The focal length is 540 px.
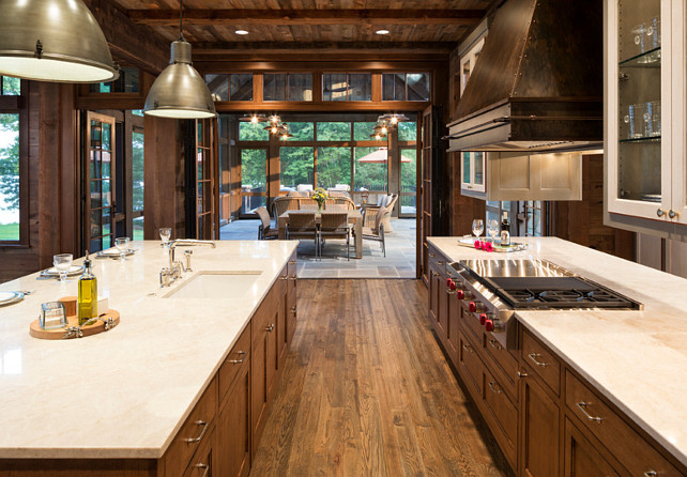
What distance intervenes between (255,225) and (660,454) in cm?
1412

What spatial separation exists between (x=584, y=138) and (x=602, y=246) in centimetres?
197

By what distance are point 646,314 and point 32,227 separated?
19.5ft

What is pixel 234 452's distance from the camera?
1.93 metres

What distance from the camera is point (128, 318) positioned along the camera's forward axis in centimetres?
203

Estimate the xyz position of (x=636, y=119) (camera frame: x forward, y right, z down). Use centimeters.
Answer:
(205, 110, -45)

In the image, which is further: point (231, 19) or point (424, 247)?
point (424, 247)

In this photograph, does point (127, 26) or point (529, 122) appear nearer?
point (529, 122)

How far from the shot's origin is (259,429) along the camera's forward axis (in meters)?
2.53

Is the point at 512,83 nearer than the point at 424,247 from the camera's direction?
Yes

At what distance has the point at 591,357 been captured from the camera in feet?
5.34

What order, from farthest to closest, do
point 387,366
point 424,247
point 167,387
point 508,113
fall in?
1. point 424,247
2. point 387,366
3. point 508,113
4. point 167,387

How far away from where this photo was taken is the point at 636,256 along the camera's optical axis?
4.00 metres

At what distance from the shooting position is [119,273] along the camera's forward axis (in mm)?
2945

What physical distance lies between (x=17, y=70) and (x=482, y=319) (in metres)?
2.08

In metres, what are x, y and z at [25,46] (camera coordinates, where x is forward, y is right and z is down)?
(1.60, -0.94, -0.56)

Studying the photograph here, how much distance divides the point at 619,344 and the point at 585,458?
0.38m

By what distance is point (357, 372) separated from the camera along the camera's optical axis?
12.4ft

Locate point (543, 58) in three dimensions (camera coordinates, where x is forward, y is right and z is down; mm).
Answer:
(2590, 950, -858)

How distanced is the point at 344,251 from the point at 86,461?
8.55 meters

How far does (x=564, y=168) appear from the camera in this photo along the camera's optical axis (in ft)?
12.2

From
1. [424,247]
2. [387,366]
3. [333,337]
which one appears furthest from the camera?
[424,247]

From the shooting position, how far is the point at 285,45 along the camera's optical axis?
6.37 metres
